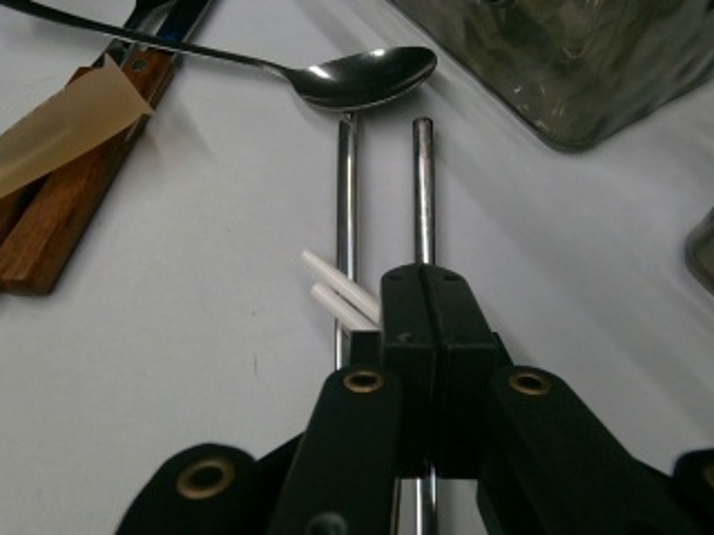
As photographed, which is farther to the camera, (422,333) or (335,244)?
(335,244)

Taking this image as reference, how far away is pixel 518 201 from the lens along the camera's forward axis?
0.464 ft

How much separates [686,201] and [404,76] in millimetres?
91

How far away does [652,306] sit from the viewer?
122 mm

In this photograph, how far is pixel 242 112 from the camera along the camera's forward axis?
171 millimetres

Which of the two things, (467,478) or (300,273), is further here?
(300,273)

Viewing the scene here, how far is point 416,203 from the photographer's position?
14.3 cm

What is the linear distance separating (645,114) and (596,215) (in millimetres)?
42

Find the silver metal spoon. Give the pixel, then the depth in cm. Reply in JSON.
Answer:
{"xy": [367, 70], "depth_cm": 15.8}

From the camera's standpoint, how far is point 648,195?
0.454 feet

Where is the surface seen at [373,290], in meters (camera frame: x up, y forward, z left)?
(-0.006, 0.122, -0.004)

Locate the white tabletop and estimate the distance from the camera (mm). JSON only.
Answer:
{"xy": [175, 368], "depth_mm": 127}

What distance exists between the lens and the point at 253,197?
5.98 inches

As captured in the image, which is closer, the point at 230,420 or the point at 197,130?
the point at 230,420

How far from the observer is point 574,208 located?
5.44 inches

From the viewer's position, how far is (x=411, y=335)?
0.075 meters

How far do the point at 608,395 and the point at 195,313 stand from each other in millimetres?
107

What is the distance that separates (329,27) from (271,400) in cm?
14.5

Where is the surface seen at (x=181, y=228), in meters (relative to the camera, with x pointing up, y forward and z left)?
(0.012, 0.149, 0.053)
